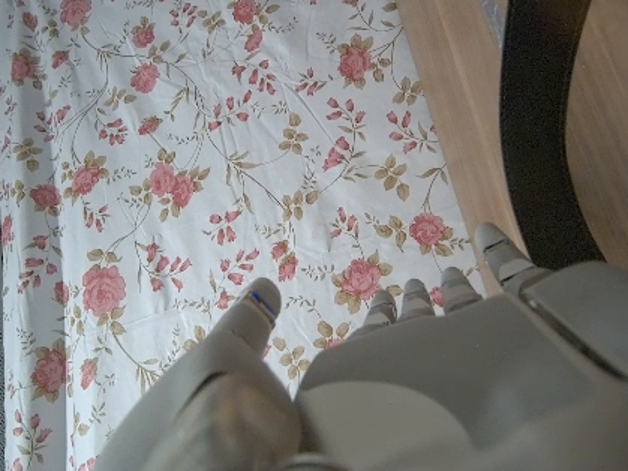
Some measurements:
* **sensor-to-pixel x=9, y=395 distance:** 59.8 cm
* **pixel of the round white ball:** not in the image
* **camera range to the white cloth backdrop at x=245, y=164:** 57.8 cm
